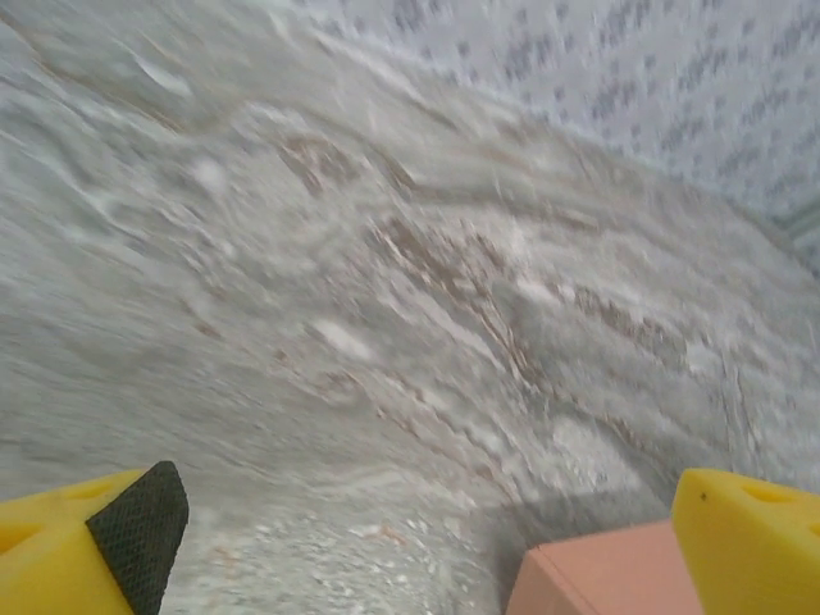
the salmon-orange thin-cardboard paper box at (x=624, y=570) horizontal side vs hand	right
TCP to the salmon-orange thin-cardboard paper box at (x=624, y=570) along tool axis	74 mm
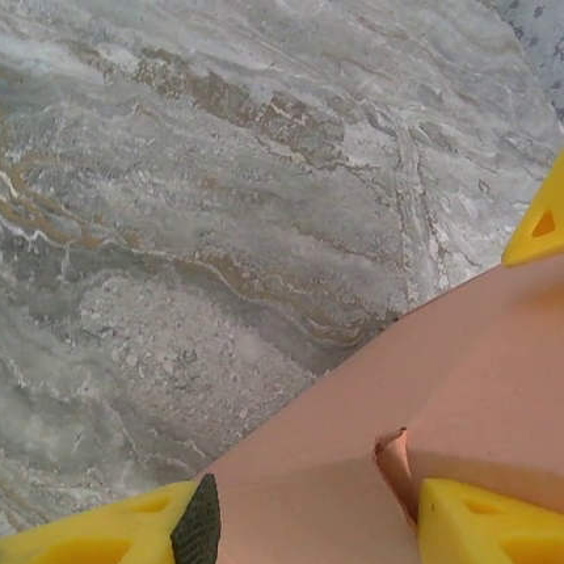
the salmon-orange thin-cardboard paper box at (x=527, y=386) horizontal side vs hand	right
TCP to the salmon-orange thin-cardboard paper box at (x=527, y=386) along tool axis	12 mm
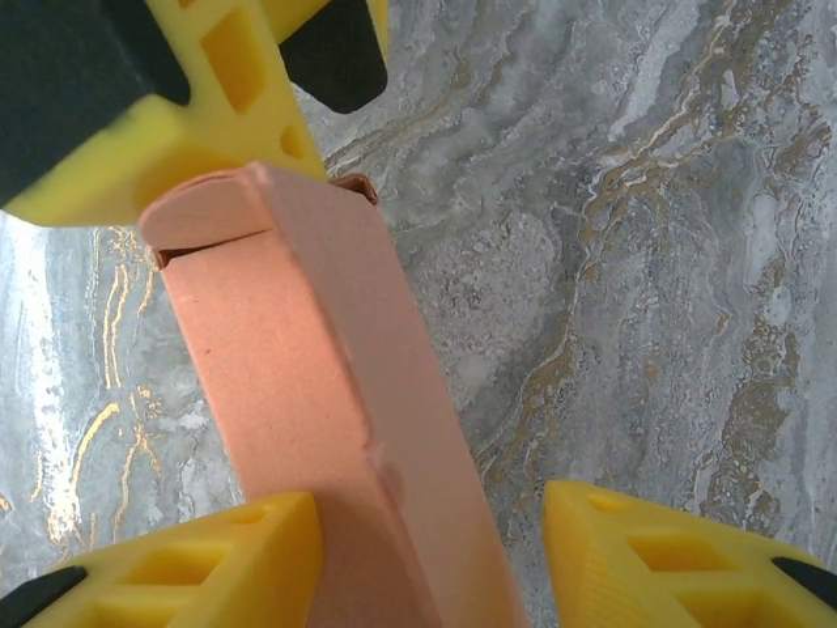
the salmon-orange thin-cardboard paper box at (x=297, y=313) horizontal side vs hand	left
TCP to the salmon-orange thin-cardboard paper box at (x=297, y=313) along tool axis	8 mm
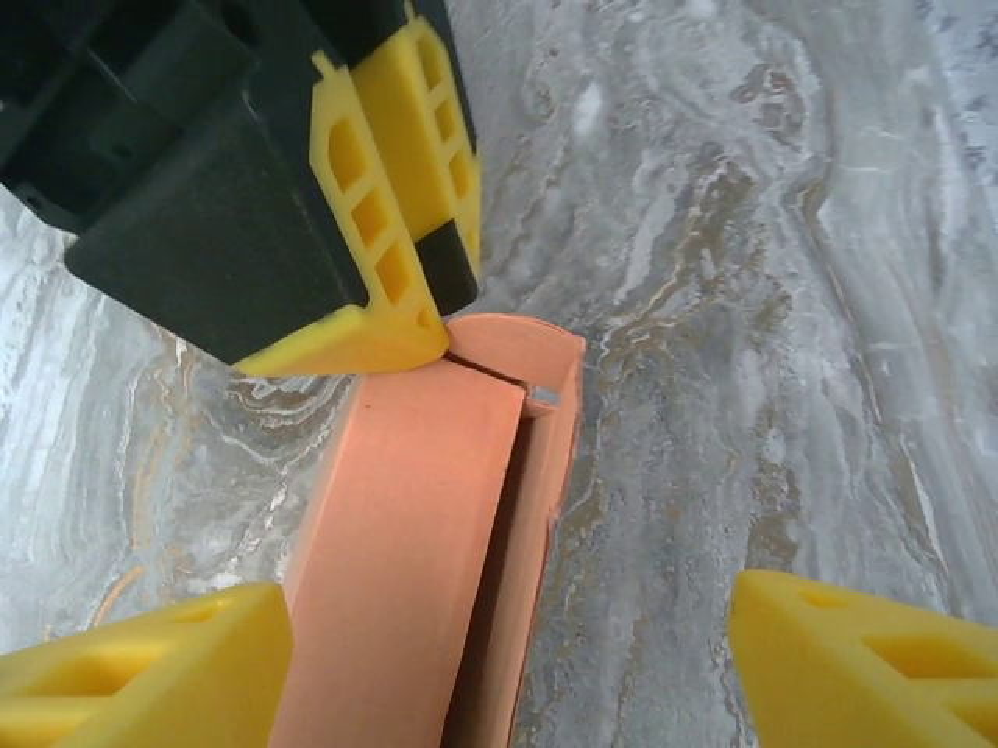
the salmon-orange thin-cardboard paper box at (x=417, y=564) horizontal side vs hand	left
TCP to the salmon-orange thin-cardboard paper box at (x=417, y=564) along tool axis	31 mm
